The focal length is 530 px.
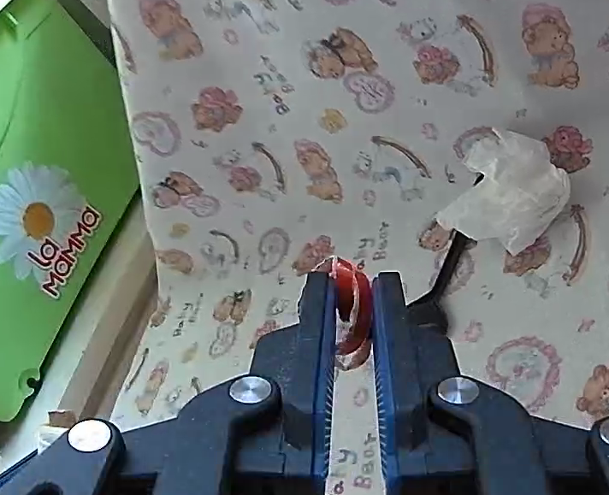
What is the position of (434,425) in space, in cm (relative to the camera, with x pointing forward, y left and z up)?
(7.9, -2.0, -2.9)

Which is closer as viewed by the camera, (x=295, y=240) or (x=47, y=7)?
(x=295, y=240)

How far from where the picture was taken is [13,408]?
445 mm

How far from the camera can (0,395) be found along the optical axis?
0.43m

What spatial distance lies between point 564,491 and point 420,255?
0.713ft

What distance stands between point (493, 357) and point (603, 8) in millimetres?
164

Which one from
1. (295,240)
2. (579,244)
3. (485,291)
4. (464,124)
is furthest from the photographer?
(295,240)

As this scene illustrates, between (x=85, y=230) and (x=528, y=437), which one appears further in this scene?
(x=85, y=230)

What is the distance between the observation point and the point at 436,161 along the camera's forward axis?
0.952 feet

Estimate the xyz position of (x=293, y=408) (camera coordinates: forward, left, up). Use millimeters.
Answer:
(83, 2, -26)

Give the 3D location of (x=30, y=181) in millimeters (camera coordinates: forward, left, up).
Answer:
(458, 267, 53)

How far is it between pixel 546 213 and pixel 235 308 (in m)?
0.22

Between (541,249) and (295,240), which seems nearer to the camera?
(541,249)

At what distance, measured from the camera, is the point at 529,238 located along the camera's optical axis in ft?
0.75

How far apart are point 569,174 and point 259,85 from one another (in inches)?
7.25

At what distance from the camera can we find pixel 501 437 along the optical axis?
0.07 meters

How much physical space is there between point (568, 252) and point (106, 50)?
526mm

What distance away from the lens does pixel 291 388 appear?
8.7 cm

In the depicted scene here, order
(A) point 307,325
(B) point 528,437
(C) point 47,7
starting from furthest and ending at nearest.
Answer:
(C) point 47,7 → (A) point 307,325 → (B) point 528,437

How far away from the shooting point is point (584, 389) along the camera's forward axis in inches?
6.99

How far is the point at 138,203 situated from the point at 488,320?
437mm

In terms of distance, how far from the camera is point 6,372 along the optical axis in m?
0.44

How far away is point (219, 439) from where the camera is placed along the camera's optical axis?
0.239 ft
